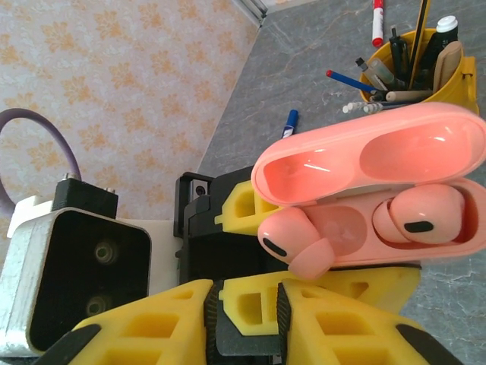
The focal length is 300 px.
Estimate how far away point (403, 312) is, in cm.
32.7
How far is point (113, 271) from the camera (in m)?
0.104
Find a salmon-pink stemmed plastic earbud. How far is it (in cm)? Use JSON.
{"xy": [426, 213], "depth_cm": 7.3}
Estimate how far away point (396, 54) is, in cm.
31.5
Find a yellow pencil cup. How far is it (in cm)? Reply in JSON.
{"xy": [458, 91], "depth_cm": 27.9}
